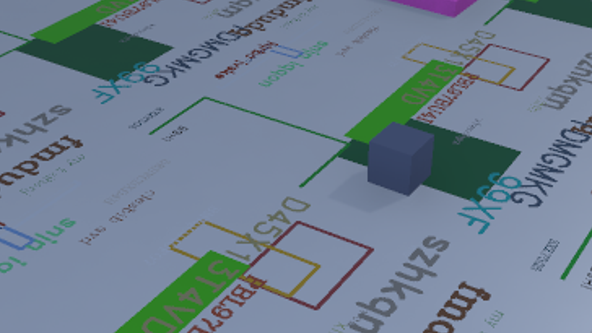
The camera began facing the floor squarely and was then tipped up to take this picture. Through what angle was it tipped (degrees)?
58
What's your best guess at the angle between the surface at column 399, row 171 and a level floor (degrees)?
90
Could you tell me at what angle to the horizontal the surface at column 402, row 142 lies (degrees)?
1
